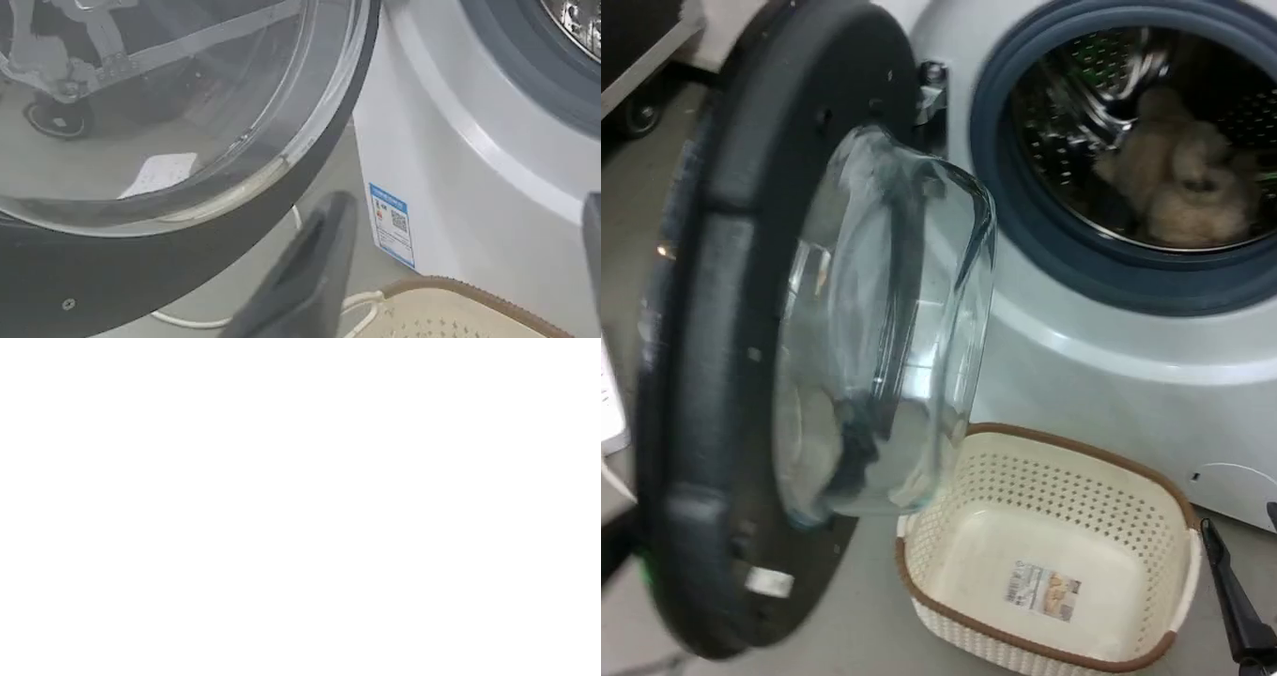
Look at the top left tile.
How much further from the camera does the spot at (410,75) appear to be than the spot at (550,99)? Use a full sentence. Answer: The offset in depth of the spot at (410,75) relative to the spot at (550,99) is 11.0 centimeters.
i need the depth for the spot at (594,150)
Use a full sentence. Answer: The spot at (594,150) sits 42.4 centimeters from the camera.
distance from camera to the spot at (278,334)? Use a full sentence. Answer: In camera coordinates, the spot at (278,334) has a depth of 8.2 centimeters.
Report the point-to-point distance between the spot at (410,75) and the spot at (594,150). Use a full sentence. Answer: In the real scene, the spot at (410,75) and the spot at (594,150) are separated by 19.9 centimeters, point to point.
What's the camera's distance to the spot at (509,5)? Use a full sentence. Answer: The camera's distance to the spot at (509,5) comes out to 46.8 centimeters.
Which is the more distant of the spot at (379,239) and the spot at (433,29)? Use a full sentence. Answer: Between the spot at (379,239) and the spot at (433,29), the more distant from the lens is the spot at (379,239).
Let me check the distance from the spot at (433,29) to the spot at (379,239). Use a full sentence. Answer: The straight-line distance between the spot at (433,29) and the spot at (379,239) is 33.2 centimeters.
